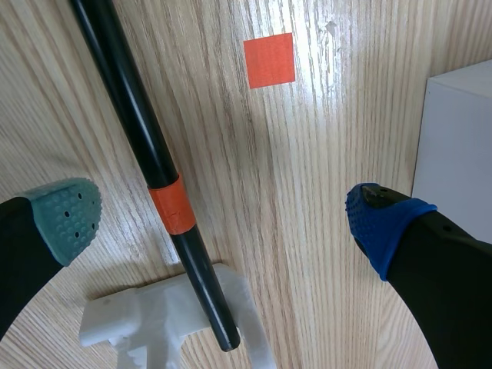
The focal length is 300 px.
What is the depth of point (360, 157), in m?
0.161
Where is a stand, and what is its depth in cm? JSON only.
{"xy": [147, 324], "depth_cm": 14.7}
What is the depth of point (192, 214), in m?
0.122
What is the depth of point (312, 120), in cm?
14.2
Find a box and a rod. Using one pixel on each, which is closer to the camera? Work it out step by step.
Box: at (457, 131), depth ≈ 13.1 cm
Rod: at (131, 115), depth ≈ 9.9 cm
Depths: 9.9 < 13.1
Closer to the camera: rod
